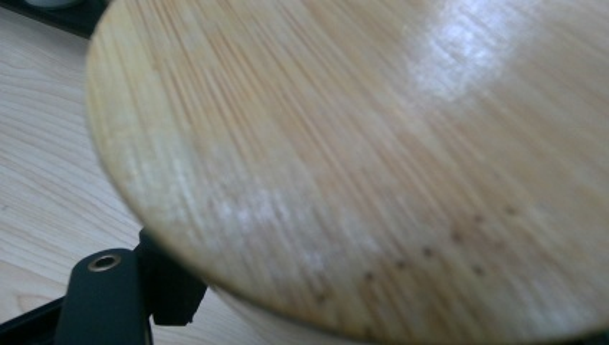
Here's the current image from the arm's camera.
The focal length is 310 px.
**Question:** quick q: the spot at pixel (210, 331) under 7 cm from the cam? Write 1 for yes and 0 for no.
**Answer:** 0

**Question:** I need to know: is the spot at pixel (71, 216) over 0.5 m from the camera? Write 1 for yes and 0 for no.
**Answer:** 0

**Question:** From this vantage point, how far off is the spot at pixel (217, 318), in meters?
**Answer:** It's roughly 0.160 m from the lens.

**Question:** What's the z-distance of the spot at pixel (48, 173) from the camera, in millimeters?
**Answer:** Around 200 mm.

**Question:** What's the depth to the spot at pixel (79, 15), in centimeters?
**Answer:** The camera is 27.6 cm from the spot at pixel (79, 15).

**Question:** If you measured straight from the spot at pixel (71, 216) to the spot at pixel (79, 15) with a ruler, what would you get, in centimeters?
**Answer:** My estimate is 19.9 cm.

